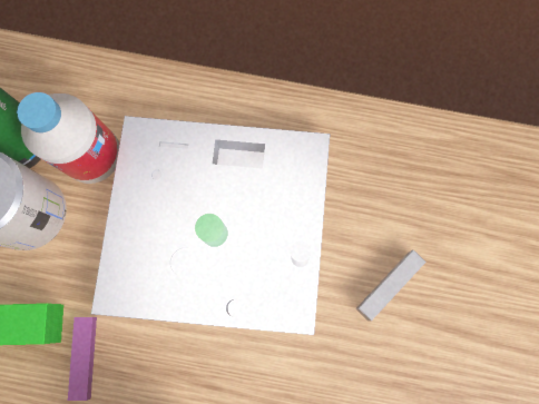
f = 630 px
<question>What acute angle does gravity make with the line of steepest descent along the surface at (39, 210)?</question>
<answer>~0°</answer>
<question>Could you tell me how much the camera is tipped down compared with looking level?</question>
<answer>~80°</answer>
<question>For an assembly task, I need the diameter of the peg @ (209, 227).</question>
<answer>~25 mm</answer>
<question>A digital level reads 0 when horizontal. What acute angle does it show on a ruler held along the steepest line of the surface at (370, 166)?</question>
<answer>~0°</answer>
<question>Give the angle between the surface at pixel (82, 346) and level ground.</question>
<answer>~0°</answer>
